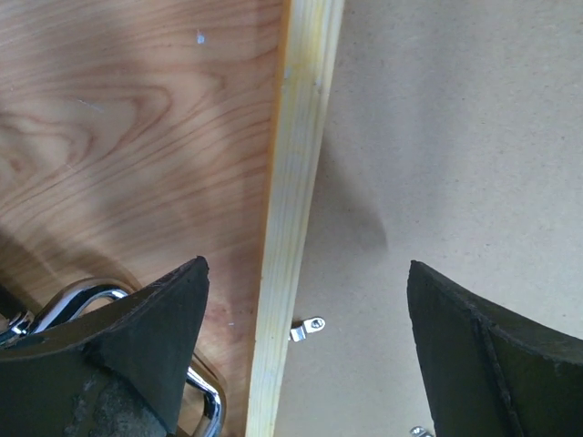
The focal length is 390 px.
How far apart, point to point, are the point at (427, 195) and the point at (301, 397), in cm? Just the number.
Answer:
12.9
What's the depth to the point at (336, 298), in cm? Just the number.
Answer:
18.3
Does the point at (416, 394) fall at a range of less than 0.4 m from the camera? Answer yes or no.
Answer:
Yes.
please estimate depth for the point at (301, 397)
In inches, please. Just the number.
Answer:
8.4
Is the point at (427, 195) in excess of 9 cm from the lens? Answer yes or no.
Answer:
Yes.
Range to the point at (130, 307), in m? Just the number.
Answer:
0.096
